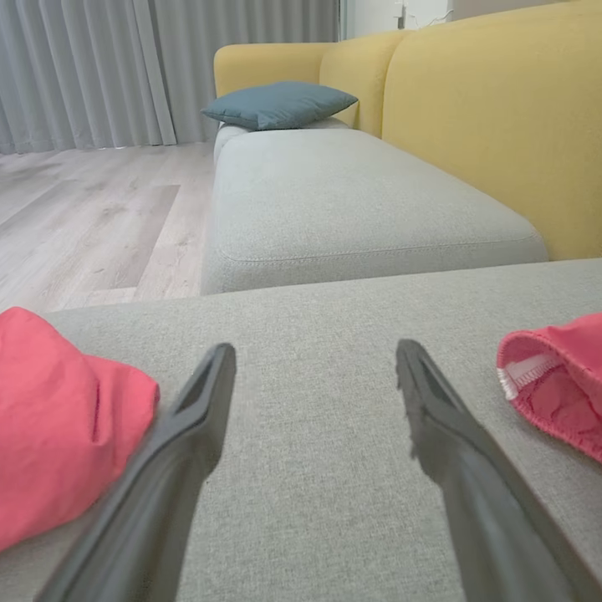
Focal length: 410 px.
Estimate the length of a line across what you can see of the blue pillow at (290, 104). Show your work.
Actual size ≈ 66.1 cm
Opposite edges: (201, 110), (357, 101)
Apparent size = √((357 - 201)² + (110 - 101)²) = 156 px
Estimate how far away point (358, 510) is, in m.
0.209
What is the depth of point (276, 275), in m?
0.591
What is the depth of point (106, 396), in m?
0.233
